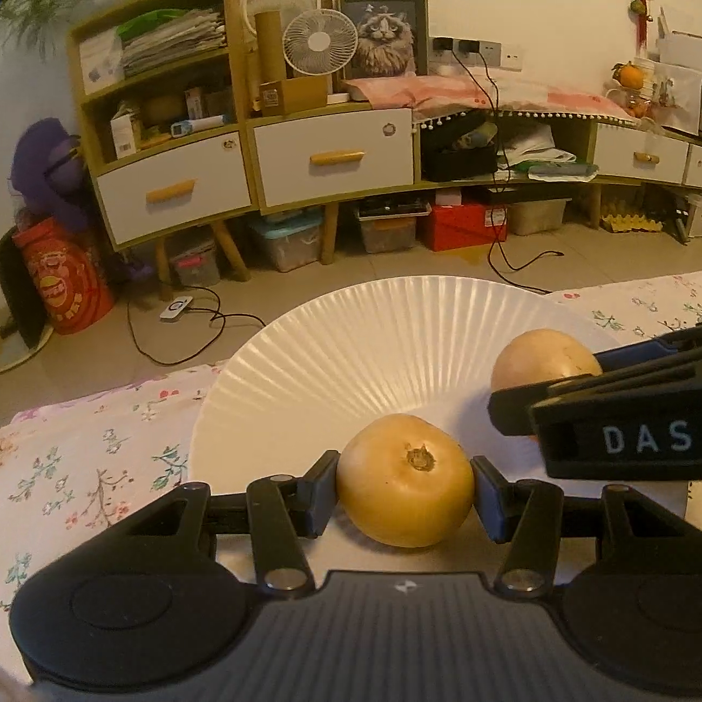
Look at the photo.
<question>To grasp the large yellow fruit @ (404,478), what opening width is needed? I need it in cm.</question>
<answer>approximately 4.8 cm</answer>
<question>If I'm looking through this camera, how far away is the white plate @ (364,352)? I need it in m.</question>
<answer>approximately 0.216 m</answer>
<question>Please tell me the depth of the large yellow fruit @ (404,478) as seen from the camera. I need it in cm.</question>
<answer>approximately 12.6 cm</answer>
